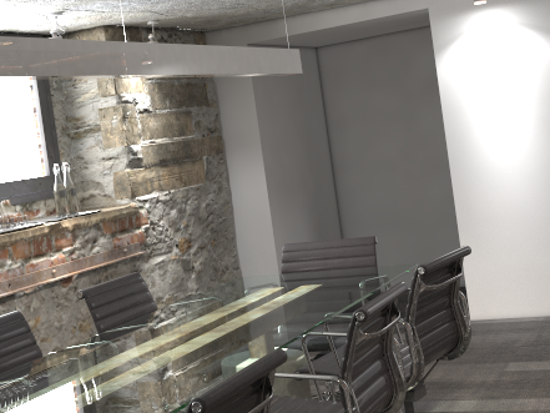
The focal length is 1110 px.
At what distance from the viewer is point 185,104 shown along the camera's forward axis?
730 cm

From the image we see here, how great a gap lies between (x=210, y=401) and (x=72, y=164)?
14.6 feet

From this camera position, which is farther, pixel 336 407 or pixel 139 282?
pixel 139 282

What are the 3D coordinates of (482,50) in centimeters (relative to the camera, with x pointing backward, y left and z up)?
(-703, -131, 99)

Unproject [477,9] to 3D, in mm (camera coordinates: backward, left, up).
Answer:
(-7007, -1273, 1245)

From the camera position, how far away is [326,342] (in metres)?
4.73

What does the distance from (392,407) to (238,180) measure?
4.22 meters

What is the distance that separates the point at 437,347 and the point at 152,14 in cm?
297

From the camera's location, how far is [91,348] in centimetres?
389

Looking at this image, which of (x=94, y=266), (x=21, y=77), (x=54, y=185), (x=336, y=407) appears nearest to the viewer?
(x=21, y=77)

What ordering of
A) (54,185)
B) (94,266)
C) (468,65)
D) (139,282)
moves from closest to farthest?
(139,282), (94,266), (54,185), (468,65)

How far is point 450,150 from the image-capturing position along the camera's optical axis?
7176 mm

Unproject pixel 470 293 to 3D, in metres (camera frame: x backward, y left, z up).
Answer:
(-7.24, -1.26, -0.56)

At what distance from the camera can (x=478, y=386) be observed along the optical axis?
5541 millimetres

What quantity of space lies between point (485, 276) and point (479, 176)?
642 millimetres

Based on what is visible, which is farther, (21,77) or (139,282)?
(139,282)

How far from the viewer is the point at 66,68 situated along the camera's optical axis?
3.28 meters

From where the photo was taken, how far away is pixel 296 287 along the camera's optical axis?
4.74 metres

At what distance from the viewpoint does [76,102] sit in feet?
21.7

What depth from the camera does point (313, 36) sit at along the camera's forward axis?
7890mm

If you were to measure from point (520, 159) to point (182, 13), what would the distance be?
2.31 m

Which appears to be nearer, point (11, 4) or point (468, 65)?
point (11, 4)

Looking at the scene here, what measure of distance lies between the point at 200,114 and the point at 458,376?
2672 mm
